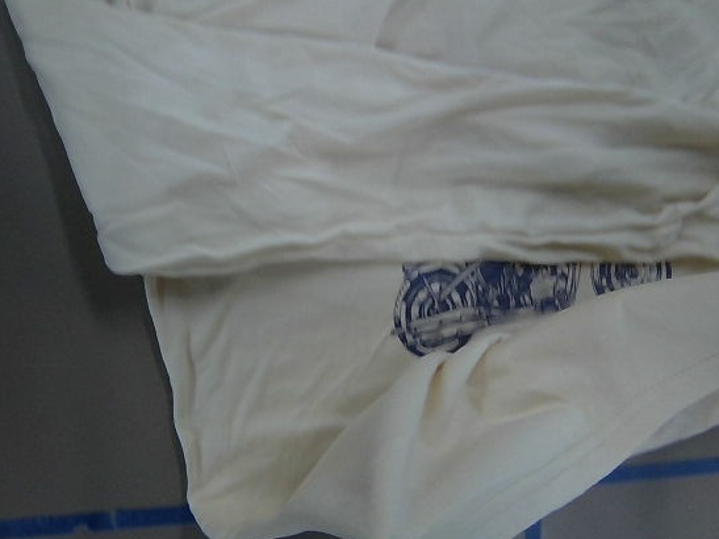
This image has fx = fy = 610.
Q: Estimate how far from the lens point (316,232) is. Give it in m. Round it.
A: 0.32
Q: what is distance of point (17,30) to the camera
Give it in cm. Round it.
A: 28
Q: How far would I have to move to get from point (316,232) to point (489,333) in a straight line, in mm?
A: 114
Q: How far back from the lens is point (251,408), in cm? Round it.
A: 32
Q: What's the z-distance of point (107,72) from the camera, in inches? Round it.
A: 11
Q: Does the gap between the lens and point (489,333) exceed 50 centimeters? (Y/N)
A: N
